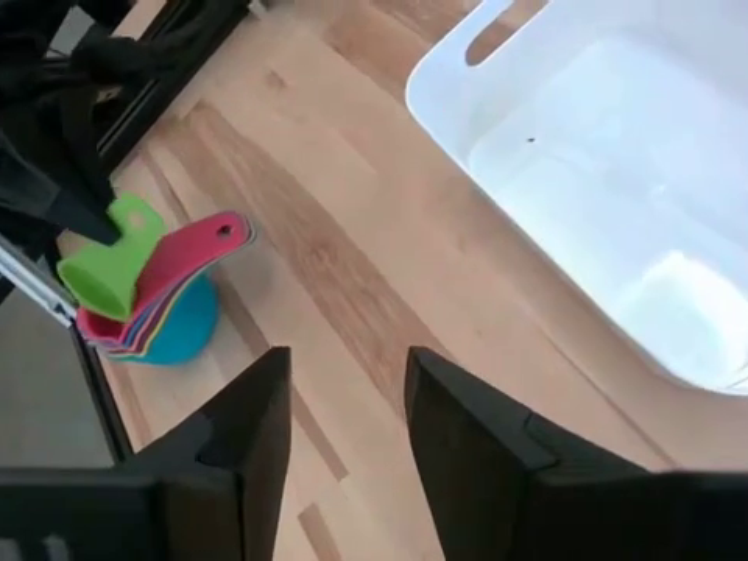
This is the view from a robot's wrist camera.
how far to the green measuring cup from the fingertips 8 inches
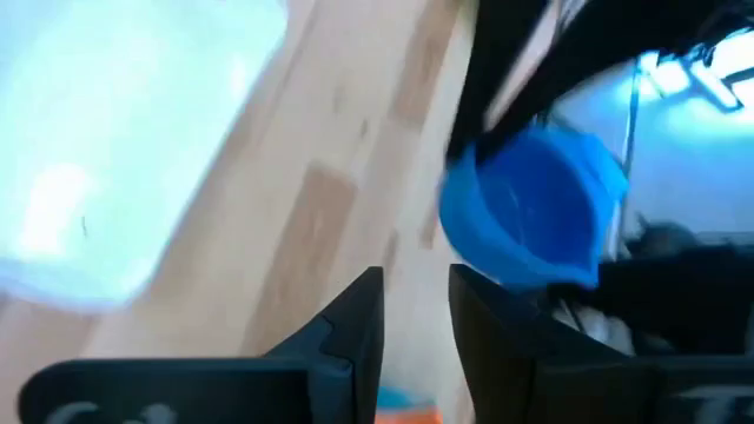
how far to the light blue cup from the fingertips 3 inches
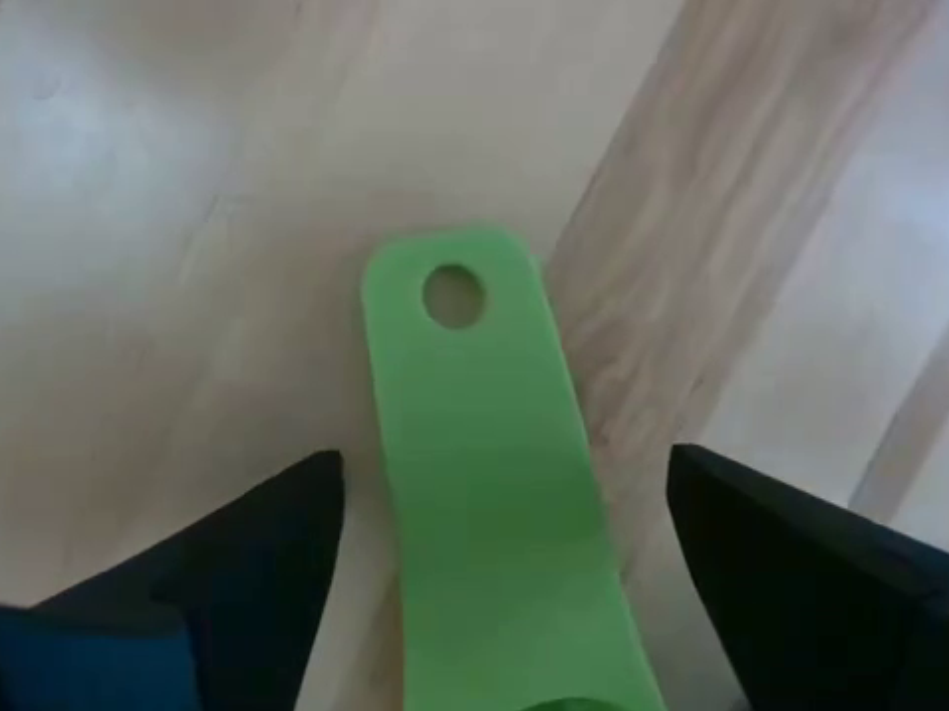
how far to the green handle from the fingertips 1 inch
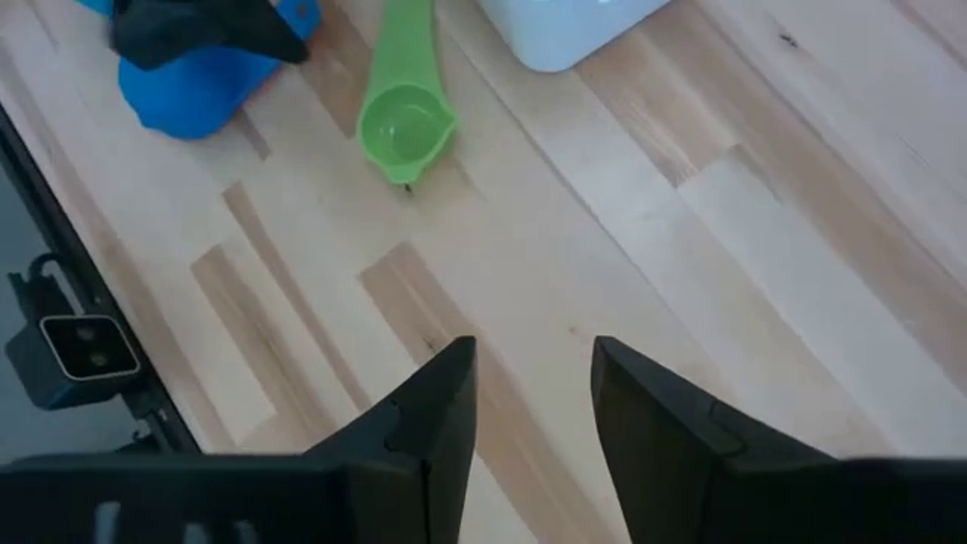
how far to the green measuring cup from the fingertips 9 inches
